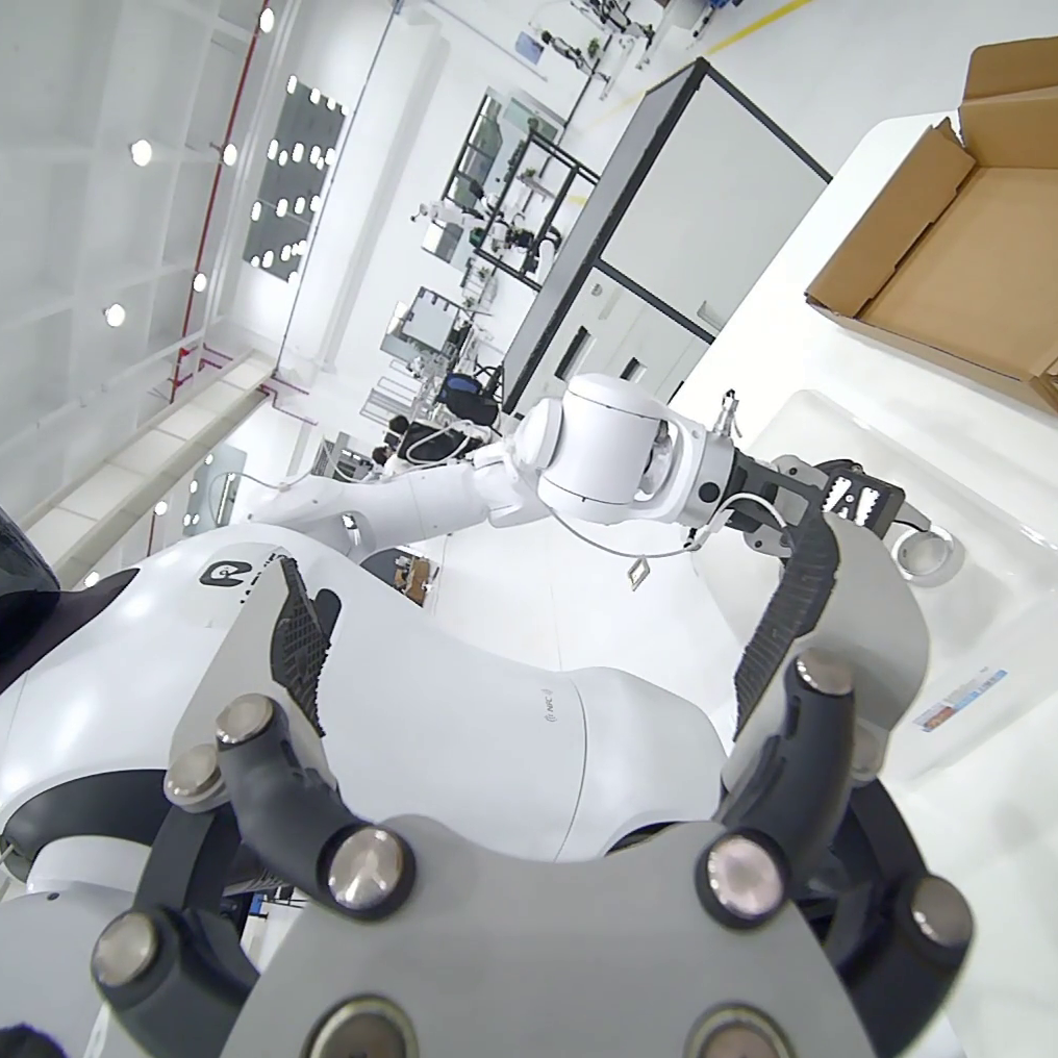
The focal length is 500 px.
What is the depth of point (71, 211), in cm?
322.9
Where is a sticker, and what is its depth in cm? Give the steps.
Pixel: (973, 688)
Edges: (920, 727), (999, 669)
Span in the image = sqrt((999 - 920)**2 + (727 - 669)**2) = 98 px
Physical span ~ 6.8 cm
Distance from the camera = focal length * physical span / span in the image = 500 * 6.8 / 98 = 34.7 cm
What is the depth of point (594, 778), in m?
0.451
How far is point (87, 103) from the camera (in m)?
2.915
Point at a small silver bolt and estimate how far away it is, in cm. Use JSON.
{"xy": [125, 949], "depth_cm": 5.8}
